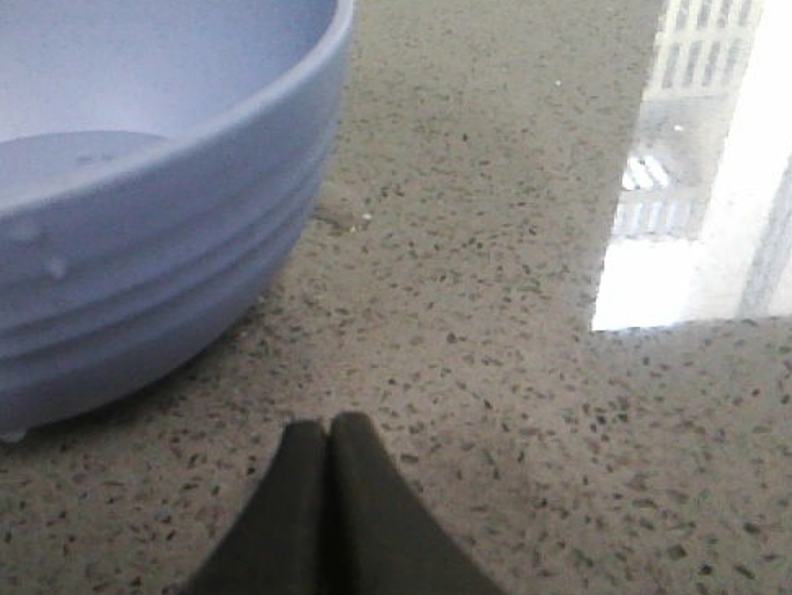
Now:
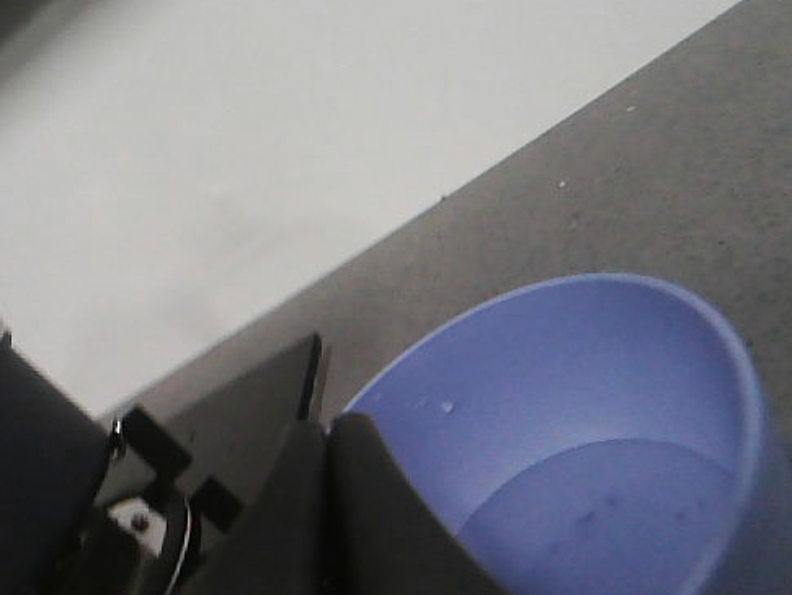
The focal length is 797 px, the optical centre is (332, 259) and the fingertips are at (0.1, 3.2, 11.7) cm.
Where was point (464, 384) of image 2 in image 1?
[14, 0]
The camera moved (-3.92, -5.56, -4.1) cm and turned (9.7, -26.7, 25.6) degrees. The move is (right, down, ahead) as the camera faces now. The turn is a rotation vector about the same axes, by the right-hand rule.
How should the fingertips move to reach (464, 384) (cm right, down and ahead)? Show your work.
Match in image 1: (14, 0)
Lens distortion: small
With the camera's turn undone = (14, 0) rotated by (-9.7, 26.7, -25.6) degrees = (351, 222)
Shift in y = 222 - 384 = -162 px
Pixels from centre = 222 - 259 = -37 px
Depth = (focal length · move down - pixels from centre · move ahead) / shift = (797 · (-5.56) - (-37) · (-4.1)) / (-162) = (-4431.32 - 151.7) / (-162) = -4583.02 / (-162) = 28.3 cm
Right of the camera = (x - centre x) · depth / focal length = (464 - 332) · 28.3 / 797 = 4.7 cm
Down from the camera = (y - centre y) · depth / focal length = (384 - 259) · 28.3 / 797 = 4.4 cm
From the fingertips = (right, down, depth) - fingertips = (4.7, 4.4, 28.3) - (0.1, 3.2, 11.7) = (4.6, 1.2, 16.6) cm
Between the fingers? no
